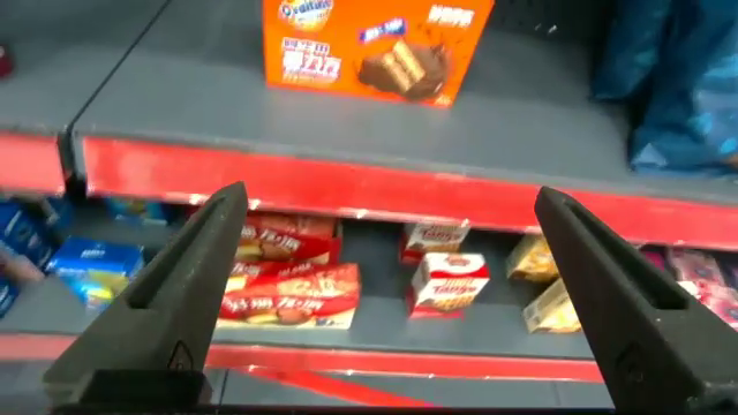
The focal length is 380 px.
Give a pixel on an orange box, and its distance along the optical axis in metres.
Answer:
[375, 43], 0.319 metres

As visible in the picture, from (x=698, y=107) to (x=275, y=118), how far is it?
36.0 centimetres

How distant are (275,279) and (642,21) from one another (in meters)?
0.54

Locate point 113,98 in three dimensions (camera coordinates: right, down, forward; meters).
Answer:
(-0.206, -0.089, 0.303)

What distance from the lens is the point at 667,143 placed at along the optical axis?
343mm

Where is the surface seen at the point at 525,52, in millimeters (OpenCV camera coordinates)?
(205, -204, 491)

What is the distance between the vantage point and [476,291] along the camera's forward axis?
618 millimetres

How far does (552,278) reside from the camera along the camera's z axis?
744 millimetres

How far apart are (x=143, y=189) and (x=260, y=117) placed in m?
0.11

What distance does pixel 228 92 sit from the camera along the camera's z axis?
0.33 metres

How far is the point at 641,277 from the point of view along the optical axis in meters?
0.09

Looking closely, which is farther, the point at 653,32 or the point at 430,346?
the point at 430,346

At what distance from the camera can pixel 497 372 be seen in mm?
683

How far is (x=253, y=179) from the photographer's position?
0.972 ft

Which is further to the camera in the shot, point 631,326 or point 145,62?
point 145,62

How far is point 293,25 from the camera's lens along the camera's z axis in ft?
1.01

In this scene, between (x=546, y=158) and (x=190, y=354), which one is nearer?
(x=190, y=354)

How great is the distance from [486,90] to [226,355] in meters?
0.55
